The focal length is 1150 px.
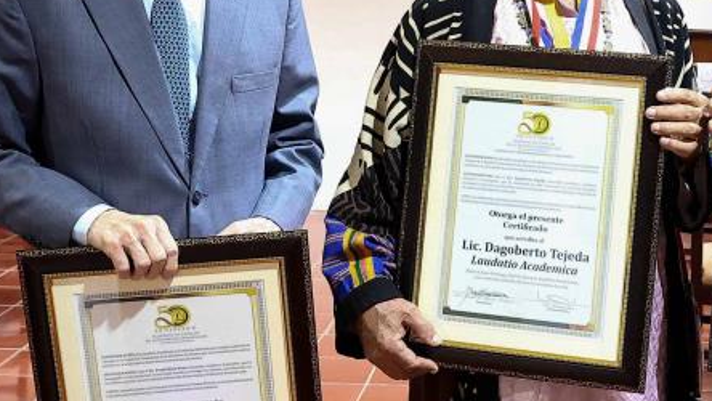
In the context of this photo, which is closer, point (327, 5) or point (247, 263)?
point (247, 263)

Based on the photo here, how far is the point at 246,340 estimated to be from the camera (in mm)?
1654

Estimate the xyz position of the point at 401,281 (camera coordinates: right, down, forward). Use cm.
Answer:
(7, 12, 168)

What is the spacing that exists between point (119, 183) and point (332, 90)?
184 inches

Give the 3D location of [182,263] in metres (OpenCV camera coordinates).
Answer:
(-0.24, 0.09, 1.62)

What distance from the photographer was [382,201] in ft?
5.84

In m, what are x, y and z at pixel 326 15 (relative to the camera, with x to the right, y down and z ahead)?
(-0.16, -1.02, 6.32)

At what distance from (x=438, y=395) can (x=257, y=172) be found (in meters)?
0.47

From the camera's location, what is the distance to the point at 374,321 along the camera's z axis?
65.7 inches

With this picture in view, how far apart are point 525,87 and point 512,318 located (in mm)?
330

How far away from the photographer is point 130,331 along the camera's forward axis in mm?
1640

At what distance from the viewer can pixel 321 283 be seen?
5380 millimetres

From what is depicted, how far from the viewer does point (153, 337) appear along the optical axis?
1.64 metres

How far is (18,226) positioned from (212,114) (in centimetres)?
33

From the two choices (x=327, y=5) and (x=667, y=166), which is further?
(x=327, y=5)

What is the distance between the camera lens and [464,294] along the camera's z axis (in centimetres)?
166

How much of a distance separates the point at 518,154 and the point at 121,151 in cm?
61

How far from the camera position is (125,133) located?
179cm

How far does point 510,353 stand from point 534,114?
341 mm

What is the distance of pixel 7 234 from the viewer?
6.51 m
